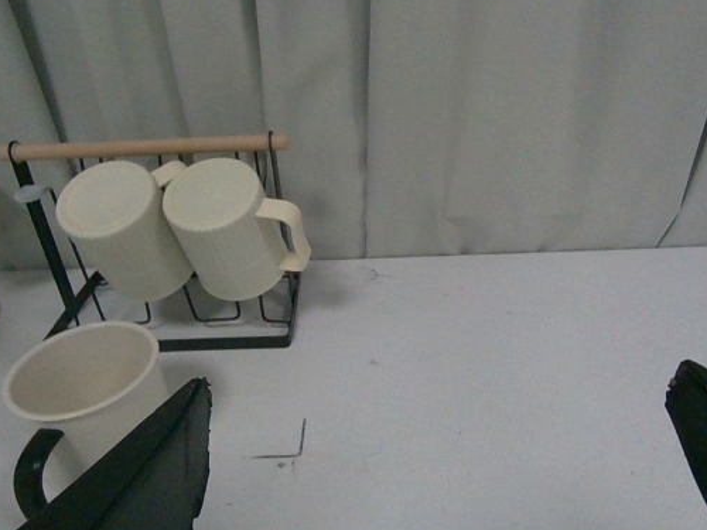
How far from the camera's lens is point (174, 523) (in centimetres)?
8.5

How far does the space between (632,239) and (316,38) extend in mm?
422

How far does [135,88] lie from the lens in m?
0.50

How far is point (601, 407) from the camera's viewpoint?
44.6 cm

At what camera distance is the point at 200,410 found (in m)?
0.10

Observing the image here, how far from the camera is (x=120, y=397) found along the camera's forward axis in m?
0.34

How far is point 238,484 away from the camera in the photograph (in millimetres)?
394

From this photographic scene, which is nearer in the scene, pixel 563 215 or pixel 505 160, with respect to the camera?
pixel 505 160

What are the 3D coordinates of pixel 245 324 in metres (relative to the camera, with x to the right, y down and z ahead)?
(-0.102, 0.056, 0.539)

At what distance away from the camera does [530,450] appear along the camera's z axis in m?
0.41

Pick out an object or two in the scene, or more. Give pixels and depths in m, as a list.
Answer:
- cup (75, 392): 0.413 m

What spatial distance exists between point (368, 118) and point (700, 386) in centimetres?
46.3

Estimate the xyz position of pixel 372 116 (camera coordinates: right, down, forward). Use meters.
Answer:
(0.018, -0.138, 0.521)

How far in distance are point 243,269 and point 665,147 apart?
1.410ft

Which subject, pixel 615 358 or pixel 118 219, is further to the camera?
pixel 615 358

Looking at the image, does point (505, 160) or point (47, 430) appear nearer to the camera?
point (47, 430)

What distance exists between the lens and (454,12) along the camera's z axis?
1.522 feet
